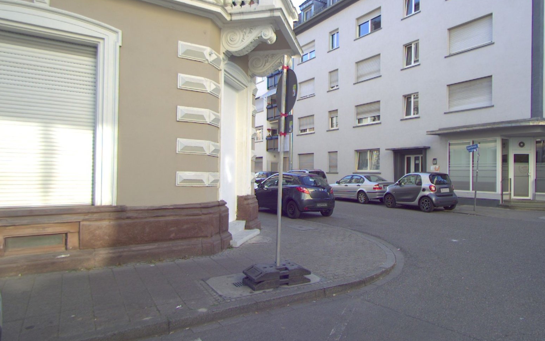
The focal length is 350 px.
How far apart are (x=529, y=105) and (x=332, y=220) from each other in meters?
9.97

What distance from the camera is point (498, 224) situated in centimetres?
945

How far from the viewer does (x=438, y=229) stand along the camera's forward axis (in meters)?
8.87

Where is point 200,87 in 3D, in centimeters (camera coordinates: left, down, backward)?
(126, -141, -623)

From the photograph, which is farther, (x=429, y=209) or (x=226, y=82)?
(x=429, y=209)

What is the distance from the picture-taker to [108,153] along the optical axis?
5532mm

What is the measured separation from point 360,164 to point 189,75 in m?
17.6

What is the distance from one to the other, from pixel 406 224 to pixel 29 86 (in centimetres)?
906

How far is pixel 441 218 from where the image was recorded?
10.6 meters

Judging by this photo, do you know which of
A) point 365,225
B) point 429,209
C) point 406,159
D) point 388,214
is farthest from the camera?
point 406,159

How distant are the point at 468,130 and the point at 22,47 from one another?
1658 cm

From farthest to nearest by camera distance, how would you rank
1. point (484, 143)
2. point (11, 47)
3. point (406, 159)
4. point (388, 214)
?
1. point (406, 159)
2. point (484, 143)
3. point (388, 214)
4. point (11, 47)

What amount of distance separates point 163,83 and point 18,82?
1.99 meters

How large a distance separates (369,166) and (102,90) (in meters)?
18.1

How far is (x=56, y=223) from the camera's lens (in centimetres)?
516

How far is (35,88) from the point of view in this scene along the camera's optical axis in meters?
5.30

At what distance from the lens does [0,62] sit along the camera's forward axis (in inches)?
201

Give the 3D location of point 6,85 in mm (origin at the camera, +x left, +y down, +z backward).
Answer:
(3776, -1165, -5144)

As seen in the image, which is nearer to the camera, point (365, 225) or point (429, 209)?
point (365, 225)

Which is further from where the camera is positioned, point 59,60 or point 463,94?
point 463,94

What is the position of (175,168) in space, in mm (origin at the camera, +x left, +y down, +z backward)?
(1657, -31, -6045)

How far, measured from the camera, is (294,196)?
11100 millimetres

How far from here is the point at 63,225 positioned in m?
5.18
